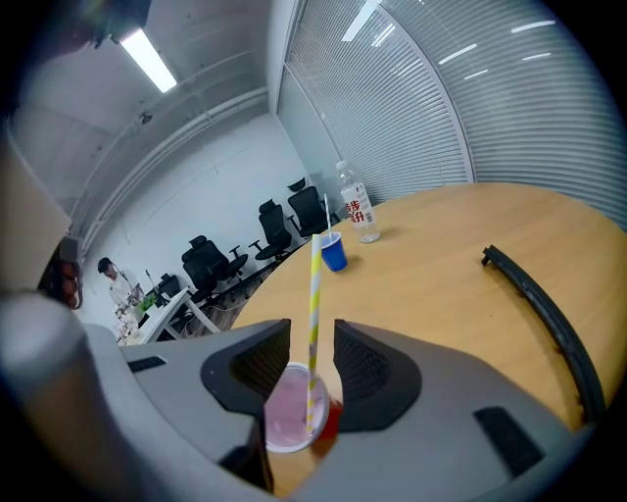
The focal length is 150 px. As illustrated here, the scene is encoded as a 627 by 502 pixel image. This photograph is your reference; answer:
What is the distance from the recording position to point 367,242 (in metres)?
0.41

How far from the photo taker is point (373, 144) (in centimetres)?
90.8

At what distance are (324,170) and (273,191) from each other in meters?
1.05

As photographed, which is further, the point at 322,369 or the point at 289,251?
the point at 289,251

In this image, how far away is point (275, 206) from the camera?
7.625 ft

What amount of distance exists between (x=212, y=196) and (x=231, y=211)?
0.45 metres

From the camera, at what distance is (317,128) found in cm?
135.8

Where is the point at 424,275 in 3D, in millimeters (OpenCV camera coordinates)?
(189, 45, 216)

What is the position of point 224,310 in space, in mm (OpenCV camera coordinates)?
(-1419, 991, 2069)

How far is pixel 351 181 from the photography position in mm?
348

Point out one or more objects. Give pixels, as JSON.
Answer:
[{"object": "ceiling strip light", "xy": [147, 59]}]

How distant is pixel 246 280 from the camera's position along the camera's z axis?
104.30 inches

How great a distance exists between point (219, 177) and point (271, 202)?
41.50 inches

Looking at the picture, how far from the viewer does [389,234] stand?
0.39 metres

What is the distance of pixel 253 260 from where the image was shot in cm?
267.5

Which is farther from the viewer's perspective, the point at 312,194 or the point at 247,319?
the point at 312,194

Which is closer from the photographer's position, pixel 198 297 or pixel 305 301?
pixel 305 301

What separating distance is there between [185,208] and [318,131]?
2574 mm
